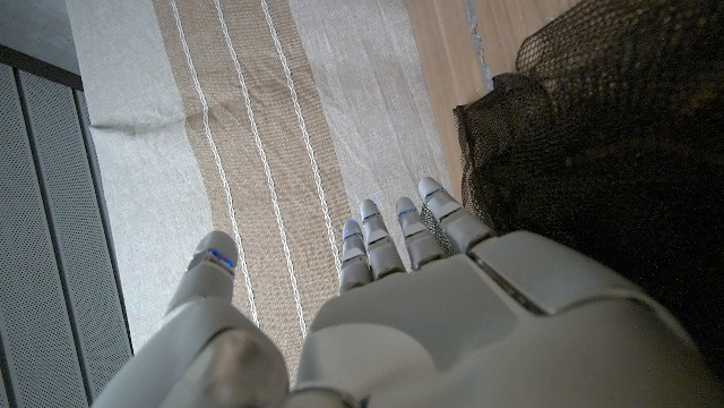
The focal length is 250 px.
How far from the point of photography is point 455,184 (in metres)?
0.49

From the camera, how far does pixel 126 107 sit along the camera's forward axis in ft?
2.07

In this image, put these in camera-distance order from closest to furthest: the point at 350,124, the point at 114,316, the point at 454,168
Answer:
the point at 454,168 → the point at 350,124 → the point at 114,316

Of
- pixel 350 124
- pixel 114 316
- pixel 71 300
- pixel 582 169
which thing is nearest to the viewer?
pixel 582 169

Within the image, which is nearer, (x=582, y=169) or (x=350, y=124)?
(x=582, y=169)

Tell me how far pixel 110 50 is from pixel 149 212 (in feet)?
1.30

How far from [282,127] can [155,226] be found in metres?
0.39

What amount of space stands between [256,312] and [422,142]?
1.652 ft

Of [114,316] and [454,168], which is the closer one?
[454,168]

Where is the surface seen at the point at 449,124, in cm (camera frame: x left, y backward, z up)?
(-16.2, -43.8, 13.8)

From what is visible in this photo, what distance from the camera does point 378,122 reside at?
1.784ft

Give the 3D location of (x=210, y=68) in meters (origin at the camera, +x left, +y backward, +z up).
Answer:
(0.346, -0.599, 0.310)

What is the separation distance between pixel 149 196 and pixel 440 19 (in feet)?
2.33

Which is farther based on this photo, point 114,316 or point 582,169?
point 114,316

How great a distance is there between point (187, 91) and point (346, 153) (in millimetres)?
418

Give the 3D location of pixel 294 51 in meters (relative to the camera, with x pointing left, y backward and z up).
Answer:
(0.141, -0.573, 0.332)

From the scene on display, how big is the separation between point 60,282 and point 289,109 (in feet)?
4.14

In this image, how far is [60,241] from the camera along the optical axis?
1.07 m

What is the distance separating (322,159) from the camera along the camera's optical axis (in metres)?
0.56

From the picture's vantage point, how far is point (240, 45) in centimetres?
59.1

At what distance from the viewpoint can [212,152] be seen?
0.59 meters

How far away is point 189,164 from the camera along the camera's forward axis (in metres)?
0.60

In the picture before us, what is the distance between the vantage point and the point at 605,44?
124mm
